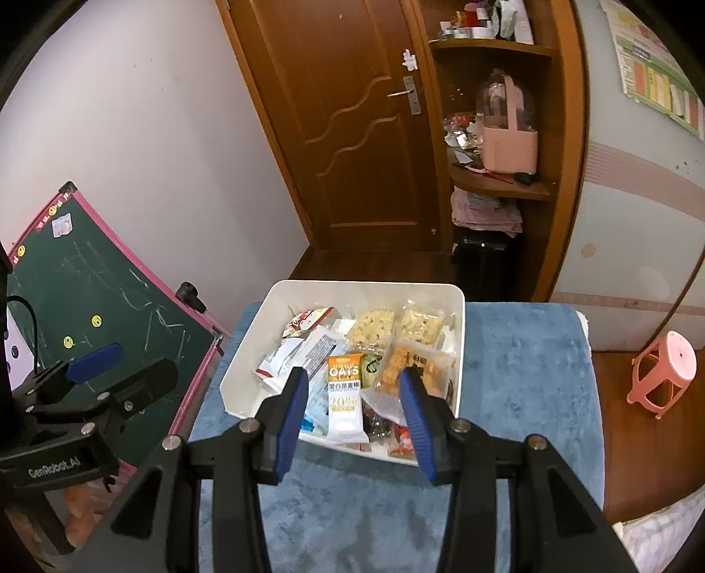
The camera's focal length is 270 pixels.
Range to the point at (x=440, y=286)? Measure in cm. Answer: From the viewpoint of this photo, the point at (x=440, y=286) is 37.2 cm away.
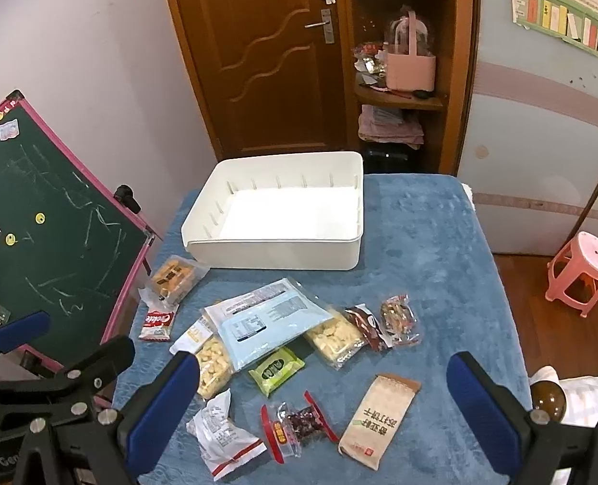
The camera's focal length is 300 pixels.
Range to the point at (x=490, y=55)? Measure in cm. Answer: From the viewpoint of this photo, the point at (x=490, y=55) is 60.6 cm away.
